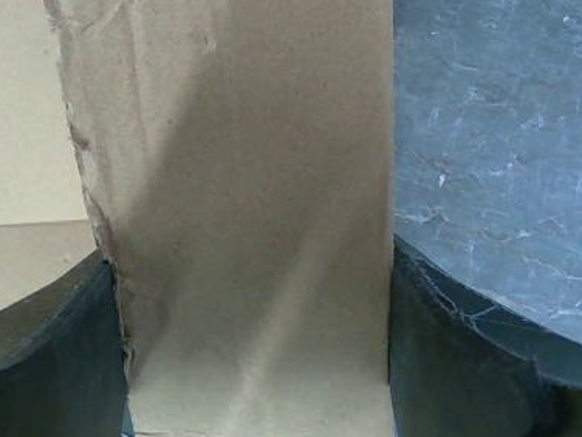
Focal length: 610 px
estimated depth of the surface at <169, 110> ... 104 mm
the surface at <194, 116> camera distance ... 104 mm
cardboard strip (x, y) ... <251, 194>
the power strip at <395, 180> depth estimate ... not visible
